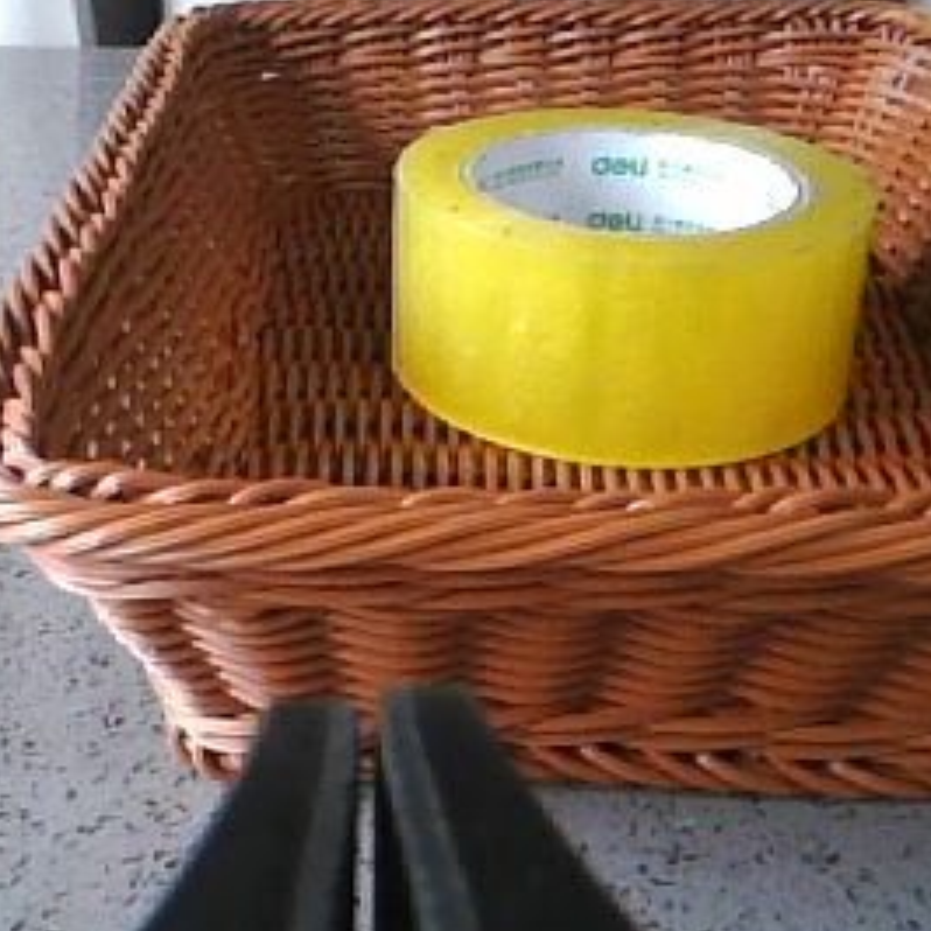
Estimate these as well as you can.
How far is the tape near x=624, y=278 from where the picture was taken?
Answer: I'd say 0.362 metres.
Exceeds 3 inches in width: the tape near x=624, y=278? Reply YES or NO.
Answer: YES
